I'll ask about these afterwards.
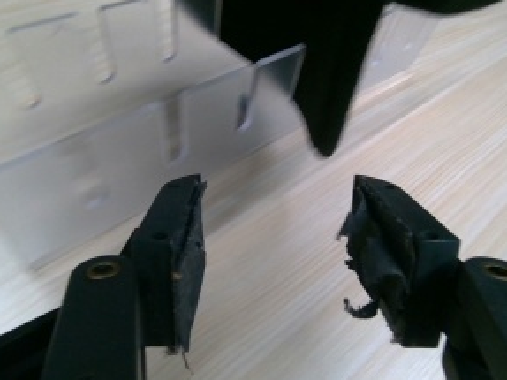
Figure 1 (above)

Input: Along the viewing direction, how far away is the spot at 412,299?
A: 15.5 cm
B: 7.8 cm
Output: B
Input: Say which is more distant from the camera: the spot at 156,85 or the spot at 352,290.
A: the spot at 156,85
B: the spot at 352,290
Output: A
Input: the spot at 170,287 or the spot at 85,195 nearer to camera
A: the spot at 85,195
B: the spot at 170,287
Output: B
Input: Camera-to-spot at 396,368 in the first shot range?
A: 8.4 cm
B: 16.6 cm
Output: B
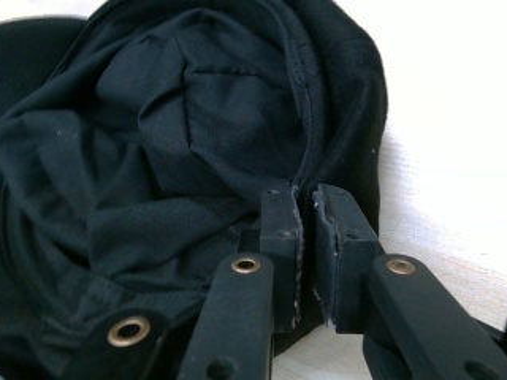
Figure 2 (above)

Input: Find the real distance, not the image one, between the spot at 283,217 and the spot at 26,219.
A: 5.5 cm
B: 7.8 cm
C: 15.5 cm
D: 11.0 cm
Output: C
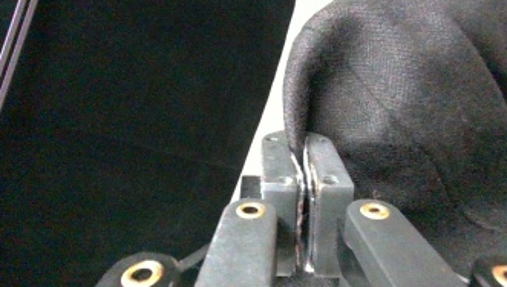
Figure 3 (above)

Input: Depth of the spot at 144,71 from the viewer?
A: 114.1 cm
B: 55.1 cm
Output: A
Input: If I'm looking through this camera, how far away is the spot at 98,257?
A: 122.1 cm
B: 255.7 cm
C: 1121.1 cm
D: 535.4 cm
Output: A
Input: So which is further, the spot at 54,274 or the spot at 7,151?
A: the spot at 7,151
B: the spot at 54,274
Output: B
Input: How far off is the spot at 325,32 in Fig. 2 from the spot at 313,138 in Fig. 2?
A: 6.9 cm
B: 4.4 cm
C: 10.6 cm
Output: B
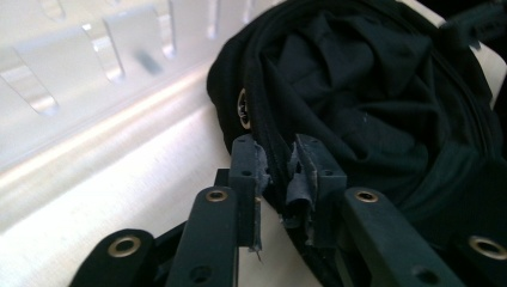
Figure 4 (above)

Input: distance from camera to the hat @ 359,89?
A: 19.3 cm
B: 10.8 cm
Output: A
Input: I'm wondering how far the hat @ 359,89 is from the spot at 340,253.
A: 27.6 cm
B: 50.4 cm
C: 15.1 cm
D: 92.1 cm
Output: C
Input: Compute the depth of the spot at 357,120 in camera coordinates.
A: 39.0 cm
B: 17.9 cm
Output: B
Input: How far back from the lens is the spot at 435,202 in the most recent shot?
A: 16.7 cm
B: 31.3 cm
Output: A
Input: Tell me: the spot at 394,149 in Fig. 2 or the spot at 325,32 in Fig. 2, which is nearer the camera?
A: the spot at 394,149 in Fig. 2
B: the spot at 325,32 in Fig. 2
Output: B
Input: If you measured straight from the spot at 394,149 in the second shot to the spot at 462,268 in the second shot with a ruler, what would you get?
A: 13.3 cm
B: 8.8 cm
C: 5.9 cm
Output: C
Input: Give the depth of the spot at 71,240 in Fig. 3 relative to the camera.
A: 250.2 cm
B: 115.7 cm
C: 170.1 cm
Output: B
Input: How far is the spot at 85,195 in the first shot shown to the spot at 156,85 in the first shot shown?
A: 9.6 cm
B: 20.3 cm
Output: A
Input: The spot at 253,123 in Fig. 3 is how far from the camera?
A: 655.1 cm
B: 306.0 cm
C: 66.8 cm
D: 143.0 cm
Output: D
